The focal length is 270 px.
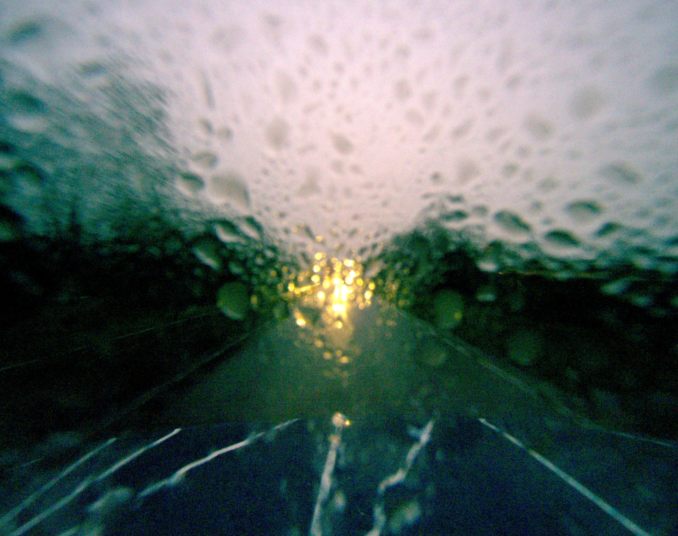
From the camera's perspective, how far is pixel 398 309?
1310 cm

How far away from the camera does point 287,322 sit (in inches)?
411

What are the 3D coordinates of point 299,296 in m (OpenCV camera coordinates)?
(-3.17, 2.36, 22.44)

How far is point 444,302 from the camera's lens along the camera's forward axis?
1557 cm

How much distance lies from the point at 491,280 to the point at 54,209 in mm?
57346

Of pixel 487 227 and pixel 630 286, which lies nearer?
pixel 630 286

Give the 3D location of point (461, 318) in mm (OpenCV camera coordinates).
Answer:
(4429, 1831, 9755)

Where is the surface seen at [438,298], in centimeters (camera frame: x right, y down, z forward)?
(683, 209, 1859)

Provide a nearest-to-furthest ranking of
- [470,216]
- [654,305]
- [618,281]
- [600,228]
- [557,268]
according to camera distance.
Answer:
1. [654,305]
2. [618,281]
3. [557,268]
4. [470,216]
5. [600,228]

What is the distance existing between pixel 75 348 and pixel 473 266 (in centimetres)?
1690

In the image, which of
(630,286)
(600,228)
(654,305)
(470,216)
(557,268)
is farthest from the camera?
(600,228)

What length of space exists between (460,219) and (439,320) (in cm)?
1140

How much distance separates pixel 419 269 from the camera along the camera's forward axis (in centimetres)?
2691

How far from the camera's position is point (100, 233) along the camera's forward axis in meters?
17.9

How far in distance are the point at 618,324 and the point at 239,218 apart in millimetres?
36418

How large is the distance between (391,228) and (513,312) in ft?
112

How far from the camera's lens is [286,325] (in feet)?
32.0

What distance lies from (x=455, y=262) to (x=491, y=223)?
424cm

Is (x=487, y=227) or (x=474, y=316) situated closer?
(x=474, y=316)

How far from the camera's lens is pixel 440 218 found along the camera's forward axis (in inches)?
795

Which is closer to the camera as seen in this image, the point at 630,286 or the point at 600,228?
the point at 630,286

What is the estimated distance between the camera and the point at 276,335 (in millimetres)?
8003

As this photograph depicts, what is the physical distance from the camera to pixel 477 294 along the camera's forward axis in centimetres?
1620
